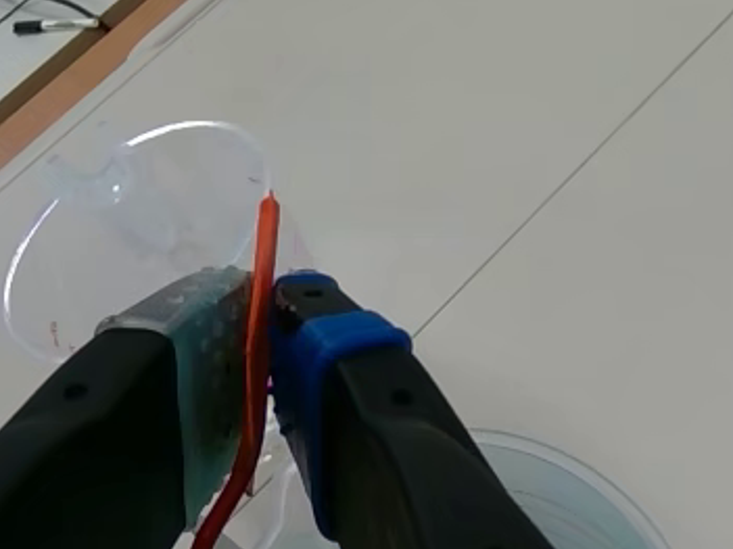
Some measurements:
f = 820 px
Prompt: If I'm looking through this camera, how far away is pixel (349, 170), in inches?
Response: 13.9 in

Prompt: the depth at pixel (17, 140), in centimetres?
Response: 88.0 cm

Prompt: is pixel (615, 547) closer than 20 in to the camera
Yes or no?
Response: yes

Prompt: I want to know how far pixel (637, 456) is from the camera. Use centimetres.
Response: 24.6 cm

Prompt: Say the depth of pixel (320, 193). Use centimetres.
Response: 35.2 cm

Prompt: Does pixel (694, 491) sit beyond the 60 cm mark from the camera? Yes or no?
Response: no

